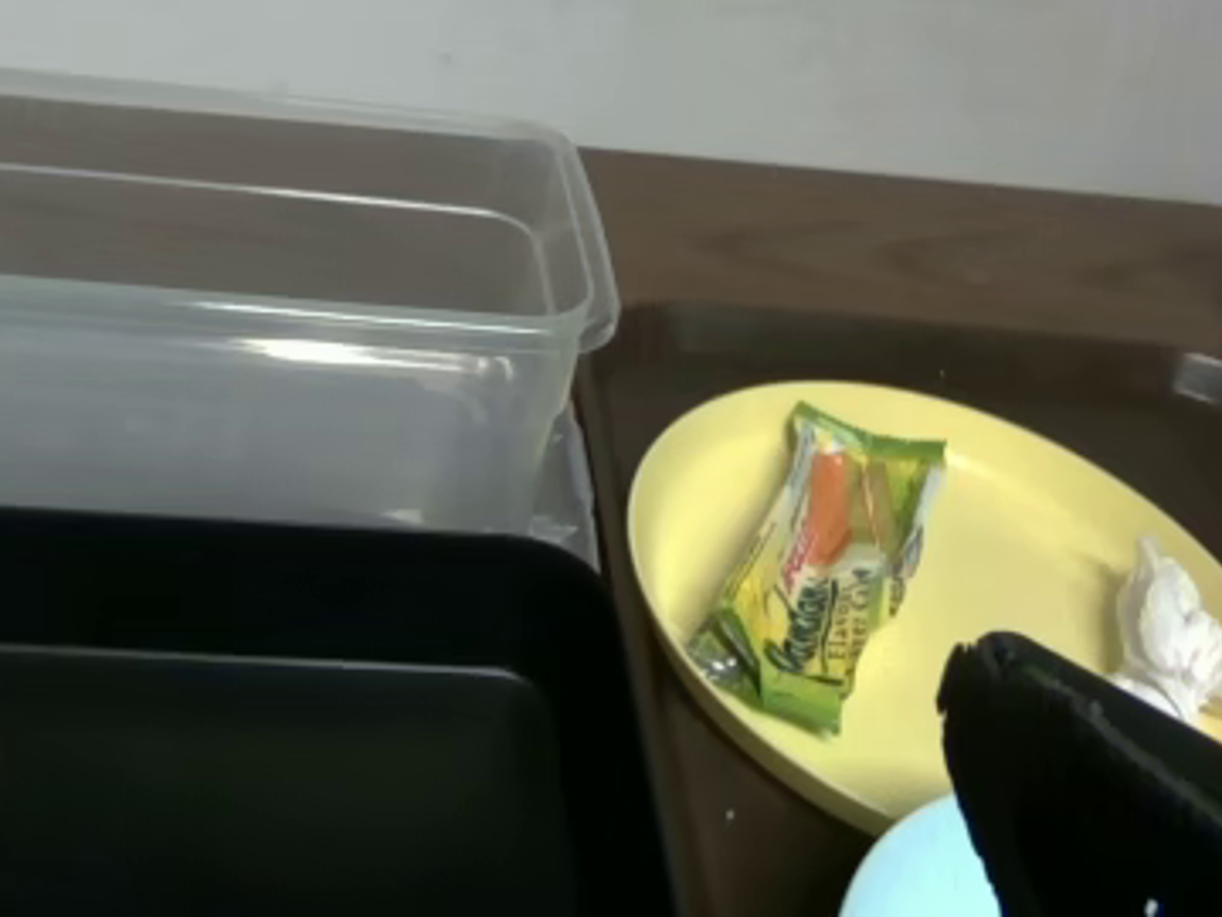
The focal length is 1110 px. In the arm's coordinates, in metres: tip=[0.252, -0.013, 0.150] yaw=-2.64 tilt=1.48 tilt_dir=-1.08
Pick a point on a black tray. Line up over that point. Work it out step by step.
Black tray: at (310, 711)
Where the gripper would land: below the image
Gap right in the image ~ -0.017 m
Gap up in the image ~ 0.121 m
Image right, in the arm's axes = (cos(yaw), sin(yaw)) = (cos(-2.64), sin(-2.64)) = (-0.877, -0.481)
Image up, in the arm's axes = (-sin(yaw), cos(yaw)) = (0.481, -0.877)
Move = gap right * image right + gap up * image up = -0.017 * (-0.877, -0.481) + 0.121 * (0.481, -0.877) = (0.073, -0.098) m
New position = tip + move = (0.252, -0.013) + (0.073, -0.098) = (0.325, -0.111) m
Length of the move = sqrt(0.073**2 + (-0.098)**2) = 0.122 m
Lined up before the move (within 0.02 m)? 0.122 >= 0.02, so no
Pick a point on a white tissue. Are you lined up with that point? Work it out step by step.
White tissue: at (1193, 663)
Where the gripper would land: below the image
Gap right in the image ~ 0.215 m
Gap up in the image ~ 0.136 m
Image right, in the arm's axes = (cos(yaw), sin(yaw)) = (cos(-2.64), sin(-2.64)) = (-0.877, -0.481)
Image up, in the arm's axes = (-sin(yaw), cos(yaw)) = (0.481, -0.877)
Move = gap right * image right + gap up * image up = 0.215 * (-0.877, -0.481) + 0.136 * (0.481, -0.877) = (-0.123, -0.223) m
New position = tip + move = (0.252, -0.013) + (-0.123, -0.223) = (0.129, -0.236) m
Length of the move = sqrt((-0.123)**2 + (-0.223)**2) = 0.255 m
Lined up (within 0.02 m)? 0.255 >= 0.02, so no
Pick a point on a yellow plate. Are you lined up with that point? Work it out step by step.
Yellow plate: at (1037, 521)
Where the gripper would land: below the image
Gap right in the image ~ 0.215 m
Gap up in the image ~ 0.214 m
Image right, in the arm's axes = (cos(yaw), sin(yaw)) = (cos(-2.64), sin(-2.64)) = (-0.877, -0.481)
Image up, in the arm's axes = (-sin(yaw), cos(yaw)) = (0.481, -0.877)
Move = gap right * image right + gap up * image up = 0.215 * (-0.877, -0.481) + 0.214 * (0.481, -0.877) = (-0.086, -0.291) m
New position = tip + move = (0.252, -0.013) + (-0.086, -0.291) = (0.166, -0.304) m
Length of the move = sqrt((-0.086)**2 + (-0.291)**2) = 0.303 m
Lined up (within 0.02 m)? 0.303 >= 0.02, so no
